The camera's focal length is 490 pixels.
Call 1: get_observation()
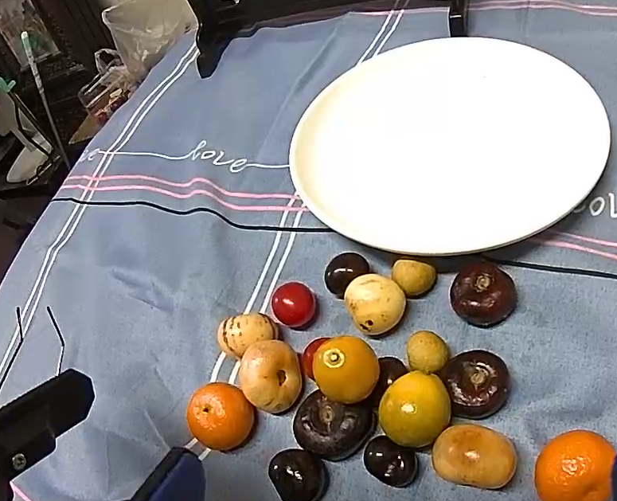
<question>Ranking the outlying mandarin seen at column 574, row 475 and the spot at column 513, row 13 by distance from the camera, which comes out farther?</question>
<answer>spot at column 513, row 13</answer>
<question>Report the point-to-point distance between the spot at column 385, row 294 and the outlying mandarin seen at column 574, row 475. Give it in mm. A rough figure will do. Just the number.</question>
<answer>158</answer>
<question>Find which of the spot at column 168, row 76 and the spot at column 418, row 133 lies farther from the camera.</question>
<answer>spot at column 168, row 76</answer>
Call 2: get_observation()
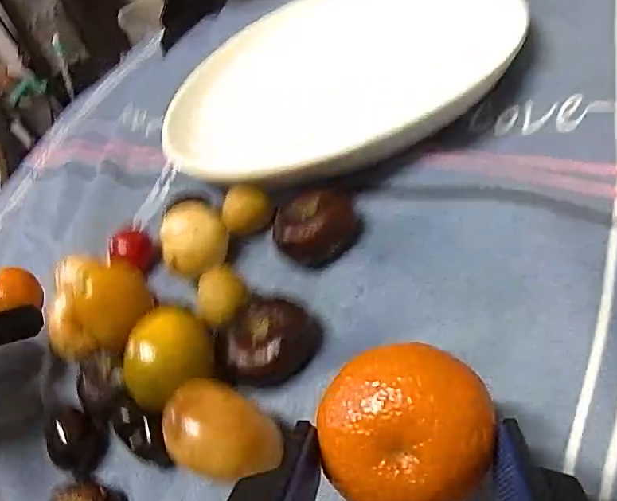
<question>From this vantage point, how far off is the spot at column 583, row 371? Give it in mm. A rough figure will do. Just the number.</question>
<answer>135</answer>
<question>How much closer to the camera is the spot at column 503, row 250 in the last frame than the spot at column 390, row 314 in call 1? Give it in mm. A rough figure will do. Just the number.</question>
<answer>124</answer>
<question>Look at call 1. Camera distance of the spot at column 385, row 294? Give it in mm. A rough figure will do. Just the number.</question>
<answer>304</answer>
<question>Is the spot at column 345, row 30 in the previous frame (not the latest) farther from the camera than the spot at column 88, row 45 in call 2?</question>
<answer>No.</answer>
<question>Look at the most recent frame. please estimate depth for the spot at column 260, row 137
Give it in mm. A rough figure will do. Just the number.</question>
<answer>322</answer>
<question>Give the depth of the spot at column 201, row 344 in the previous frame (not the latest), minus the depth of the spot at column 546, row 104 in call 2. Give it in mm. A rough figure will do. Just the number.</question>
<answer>141</answer>
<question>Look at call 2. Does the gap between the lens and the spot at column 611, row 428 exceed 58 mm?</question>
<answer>Yes.</answer>
